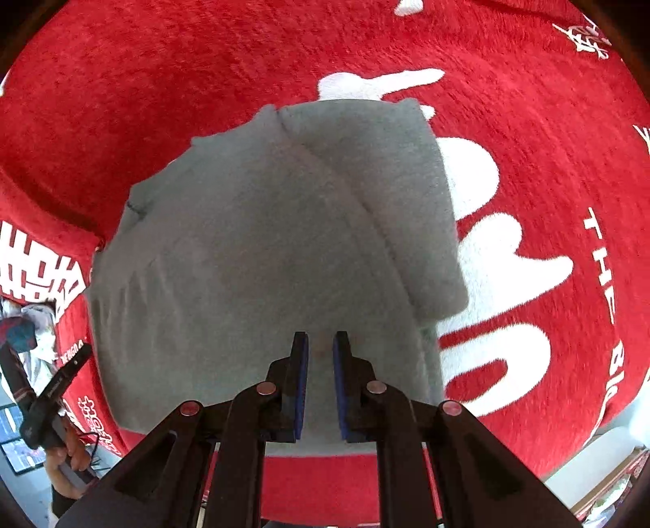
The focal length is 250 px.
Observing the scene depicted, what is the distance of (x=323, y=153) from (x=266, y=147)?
46 millimetres

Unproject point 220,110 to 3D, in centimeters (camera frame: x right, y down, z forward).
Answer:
(-9.7, -16.2, 19.2)

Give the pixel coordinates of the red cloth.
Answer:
[508, 102]

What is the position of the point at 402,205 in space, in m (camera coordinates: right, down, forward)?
(0.048, -0.041, 0.137)

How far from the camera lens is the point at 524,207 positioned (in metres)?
0.13

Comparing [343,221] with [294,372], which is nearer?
[294,372]

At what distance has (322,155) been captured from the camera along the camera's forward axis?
15.8cm

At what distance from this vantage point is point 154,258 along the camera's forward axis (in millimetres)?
198

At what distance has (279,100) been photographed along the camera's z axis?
0.19m

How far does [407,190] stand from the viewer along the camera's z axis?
13.7 centimetres

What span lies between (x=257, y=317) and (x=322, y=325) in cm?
4.5

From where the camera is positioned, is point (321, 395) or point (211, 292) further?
point (211, 292)

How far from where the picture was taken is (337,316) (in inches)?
5.65

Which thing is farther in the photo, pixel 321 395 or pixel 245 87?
pixel 245 87

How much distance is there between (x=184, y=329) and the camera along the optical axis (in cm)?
17.8

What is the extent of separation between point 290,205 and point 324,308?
70mm

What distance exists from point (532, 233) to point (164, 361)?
1.017 feet

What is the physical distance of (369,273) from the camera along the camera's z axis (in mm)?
141
